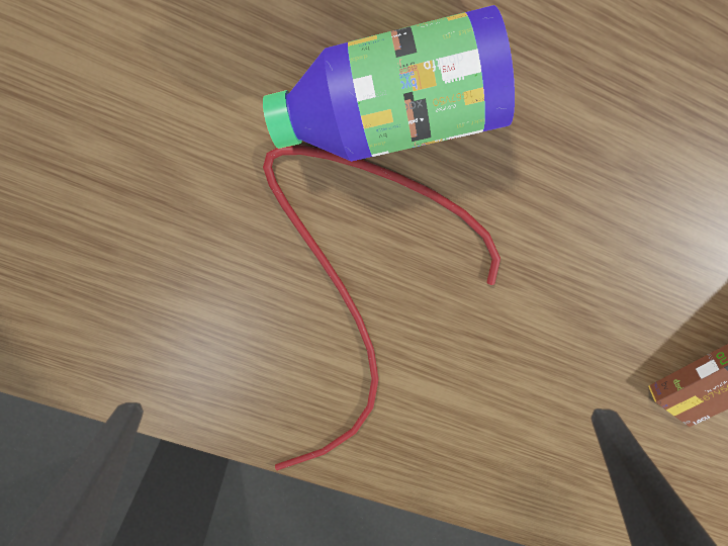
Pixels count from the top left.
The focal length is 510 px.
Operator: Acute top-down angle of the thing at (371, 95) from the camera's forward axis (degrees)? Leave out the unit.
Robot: 75
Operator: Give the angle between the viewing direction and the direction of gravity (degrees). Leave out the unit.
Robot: 30
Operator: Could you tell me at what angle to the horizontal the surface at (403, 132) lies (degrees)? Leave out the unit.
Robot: 31
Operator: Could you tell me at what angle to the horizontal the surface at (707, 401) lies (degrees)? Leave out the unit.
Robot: 9
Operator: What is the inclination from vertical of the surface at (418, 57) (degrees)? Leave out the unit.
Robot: 53
